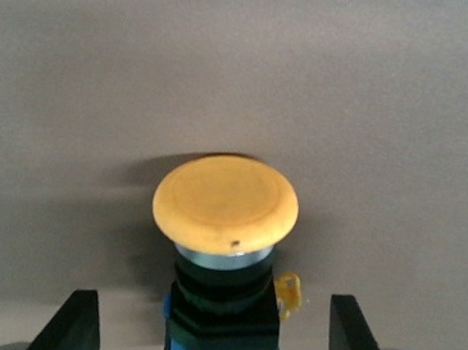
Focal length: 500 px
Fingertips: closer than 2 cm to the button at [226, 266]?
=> No
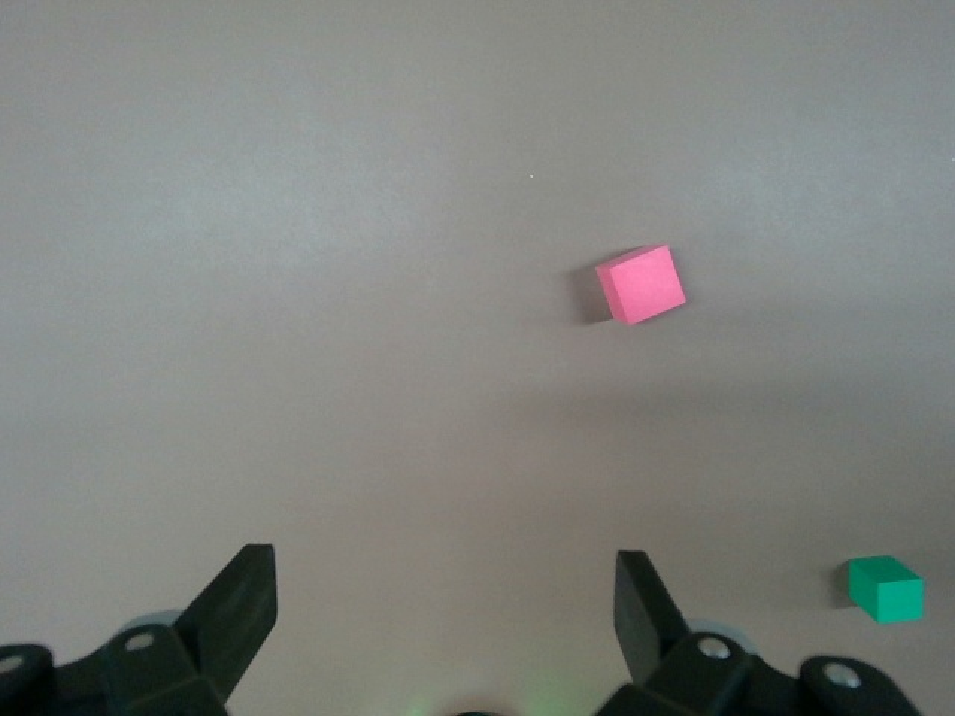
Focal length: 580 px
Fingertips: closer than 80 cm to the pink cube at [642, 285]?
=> Yes
